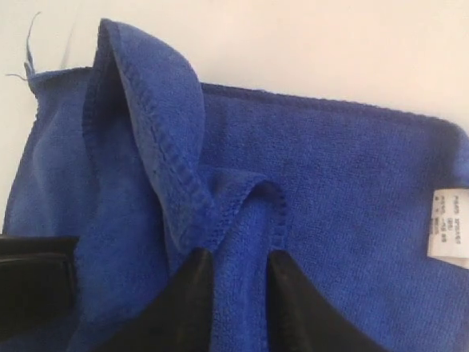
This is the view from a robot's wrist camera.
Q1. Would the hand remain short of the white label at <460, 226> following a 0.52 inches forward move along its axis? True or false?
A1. True

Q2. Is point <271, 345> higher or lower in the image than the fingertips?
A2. Lower

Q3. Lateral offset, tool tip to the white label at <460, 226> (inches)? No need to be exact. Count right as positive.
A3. +3

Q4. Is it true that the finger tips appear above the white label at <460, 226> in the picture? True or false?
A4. False

